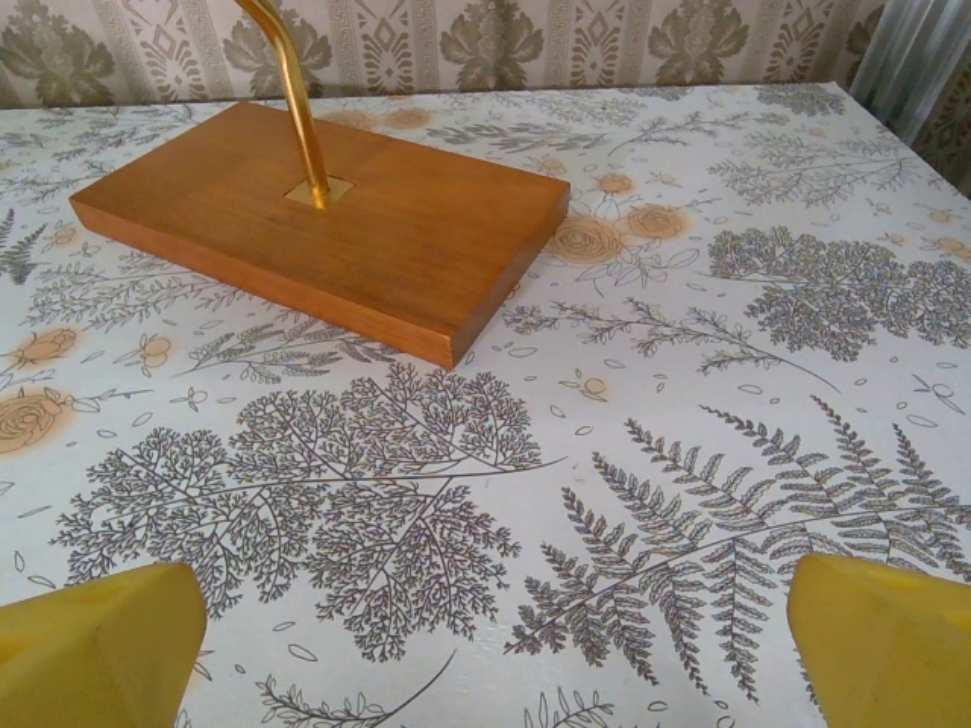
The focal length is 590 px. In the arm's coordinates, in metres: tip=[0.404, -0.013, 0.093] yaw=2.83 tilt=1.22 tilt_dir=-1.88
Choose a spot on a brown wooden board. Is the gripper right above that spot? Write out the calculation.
Brown wooden board: at (326, 220)
Spot straight below the gripper: (497, 722)
Error right in the image ~ -0.073 m
Error up in the image ~ 0.194 m
Image right, in the arm's axes = (cos(yaw), sin(yaw)) = (cos(2.83), sin(2.83)) = (-0.952, 0.307)
Image up, in the arm's axes = (-sin(yaw), cos(yaw)) = (-0.307, -0.952)
Move = error right * image right + error up * image up = -0.073 * (-0.952, 0.307) + 0.194 * (-0.307, -0.952) = (0.010, -0.207) m
Goal = tip + move = (0.404, -0.013) + (0.010, -0.207) = (0.414, -0.220) m
Length of the move = sqrt(0.010**2 + (-0.207)**2) = 0.207 m
Lined up (within 0.02 m)? 0.207 >= 0.02, so no
